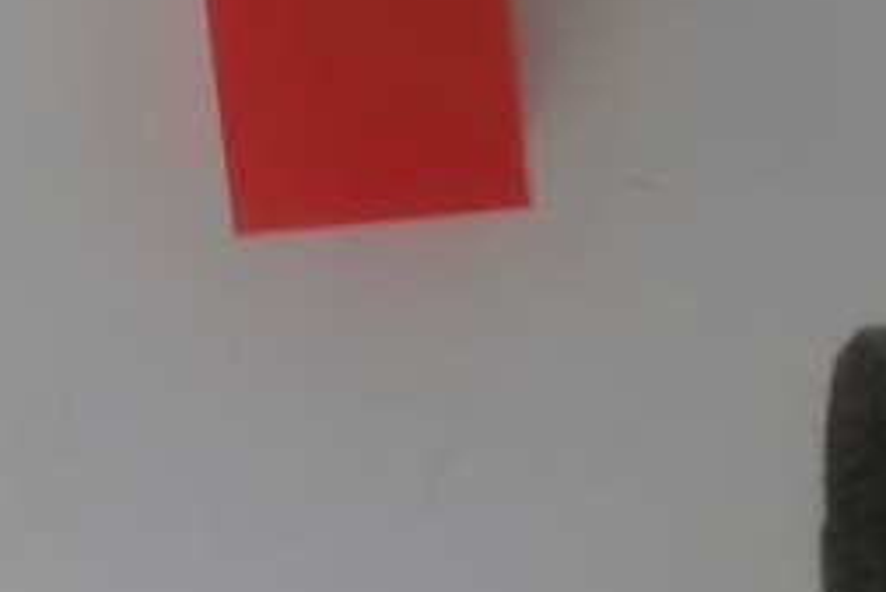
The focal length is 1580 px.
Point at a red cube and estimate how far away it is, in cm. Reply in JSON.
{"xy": [369, 71], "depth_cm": 25.3}
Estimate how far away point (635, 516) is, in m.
0.30
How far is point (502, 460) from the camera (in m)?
0.31
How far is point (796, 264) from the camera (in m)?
0.30
